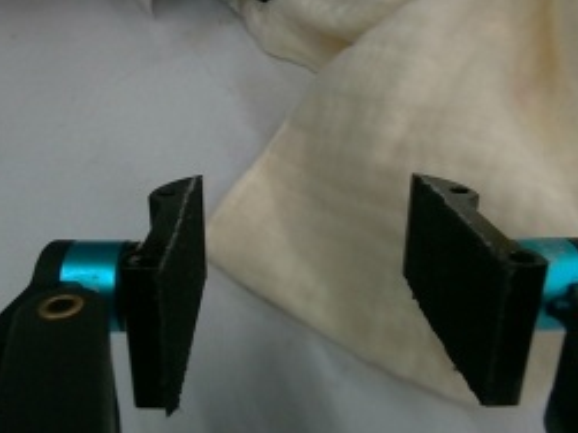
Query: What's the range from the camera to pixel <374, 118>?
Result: Looks like 14.7 cm.
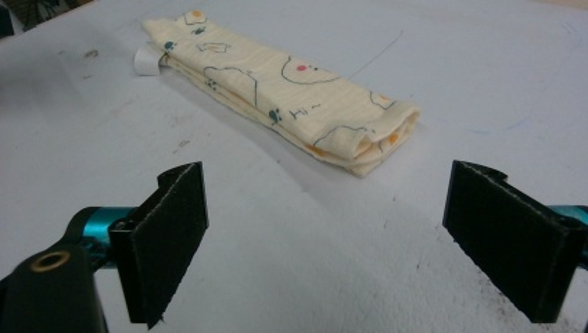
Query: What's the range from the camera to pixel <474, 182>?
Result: Looks like 8.5 cm.
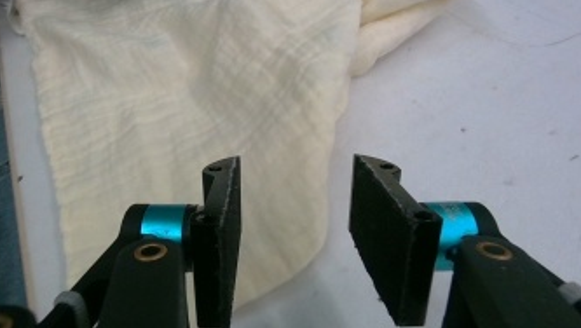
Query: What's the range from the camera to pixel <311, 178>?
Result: Looks like 16.8 cm.
